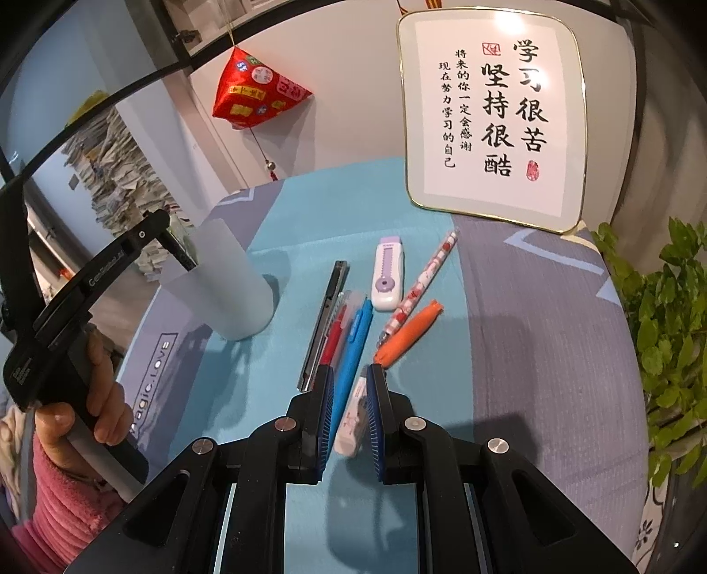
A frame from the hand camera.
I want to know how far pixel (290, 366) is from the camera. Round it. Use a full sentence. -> Looking through the camera, pixel (290, 366) is about 22 centimeters away.
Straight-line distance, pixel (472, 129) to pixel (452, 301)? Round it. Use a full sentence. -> From pixel (472, 129) to pixel (452, 301) it is 17 centimeters.
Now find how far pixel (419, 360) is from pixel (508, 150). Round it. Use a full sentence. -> As the crow flies, pixel (508, 150) to pixel (419, 360) is 21 centimeters.
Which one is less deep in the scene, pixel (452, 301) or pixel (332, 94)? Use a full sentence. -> Pixel (452, 301) and pixel (332, 94) differ in depth, and the closer of them is pixel (452, 301).
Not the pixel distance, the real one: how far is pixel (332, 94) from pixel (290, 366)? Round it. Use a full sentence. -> The straight-line distance between pixel (332, 94) and pixel (290, 366) is 55 centimeters.
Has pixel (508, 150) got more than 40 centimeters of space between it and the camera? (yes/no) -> No
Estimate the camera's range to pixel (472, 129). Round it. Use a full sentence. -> Pixel (472, 129) lies at roughly 21 centimeters from the camera.
